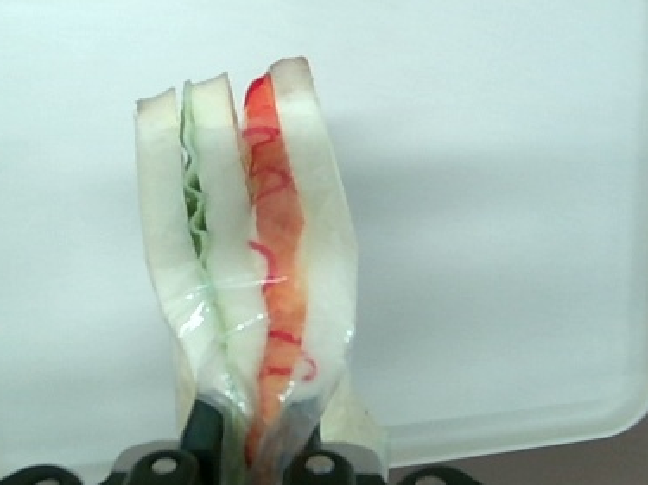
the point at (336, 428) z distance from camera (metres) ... 0.153
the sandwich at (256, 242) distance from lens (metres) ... 0.151
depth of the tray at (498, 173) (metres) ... 0.345
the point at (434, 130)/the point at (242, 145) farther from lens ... point at (434, 130)
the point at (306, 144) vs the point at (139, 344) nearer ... point at (306, 144)
